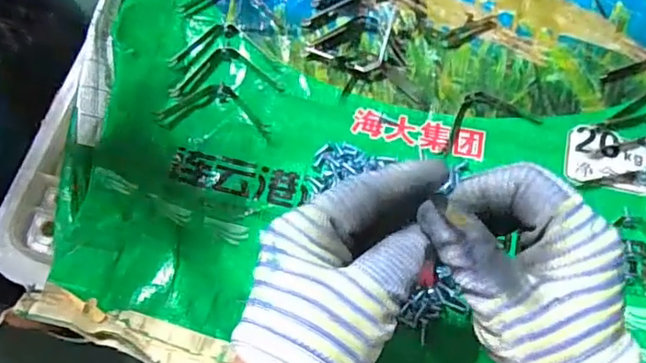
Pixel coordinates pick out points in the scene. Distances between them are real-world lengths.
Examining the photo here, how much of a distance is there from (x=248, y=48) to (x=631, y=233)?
0.294 m

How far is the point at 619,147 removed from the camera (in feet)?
1.296

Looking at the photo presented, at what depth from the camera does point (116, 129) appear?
0.369 m

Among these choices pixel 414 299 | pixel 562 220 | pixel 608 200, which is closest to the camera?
pixel 562 220

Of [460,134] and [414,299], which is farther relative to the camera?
[460,134]

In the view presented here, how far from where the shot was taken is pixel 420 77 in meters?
0.415

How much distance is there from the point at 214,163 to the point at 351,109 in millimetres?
104

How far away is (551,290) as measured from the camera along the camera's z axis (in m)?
0.239

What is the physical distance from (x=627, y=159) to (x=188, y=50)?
32.1 centimetres

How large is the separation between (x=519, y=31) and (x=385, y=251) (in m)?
0.260

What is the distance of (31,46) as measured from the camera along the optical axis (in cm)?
66.6

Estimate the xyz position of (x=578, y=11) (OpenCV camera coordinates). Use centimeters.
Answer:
(19.7, -13.1, 43.4)

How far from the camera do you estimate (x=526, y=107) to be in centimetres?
40.2

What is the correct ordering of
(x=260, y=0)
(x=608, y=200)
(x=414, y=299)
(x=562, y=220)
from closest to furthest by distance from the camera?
(x=562, y=220), (x=414, y=299), (x=608, y=200), (x=260, y=0)

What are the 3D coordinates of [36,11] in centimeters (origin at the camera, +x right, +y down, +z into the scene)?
(-33.9, -20.1, 66.6)

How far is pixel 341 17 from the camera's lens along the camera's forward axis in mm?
430

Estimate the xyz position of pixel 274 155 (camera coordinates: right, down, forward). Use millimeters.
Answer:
(-33, -18, 388)

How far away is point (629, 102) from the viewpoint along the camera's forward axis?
0.408 meters

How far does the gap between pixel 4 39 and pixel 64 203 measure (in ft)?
1.268

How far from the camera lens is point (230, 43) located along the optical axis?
0.417 metres

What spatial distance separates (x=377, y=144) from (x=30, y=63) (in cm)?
48.9

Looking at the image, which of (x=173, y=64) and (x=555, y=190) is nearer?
(x=555, y=190)

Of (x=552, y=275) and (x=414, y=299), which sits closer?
(x=552, y=275)
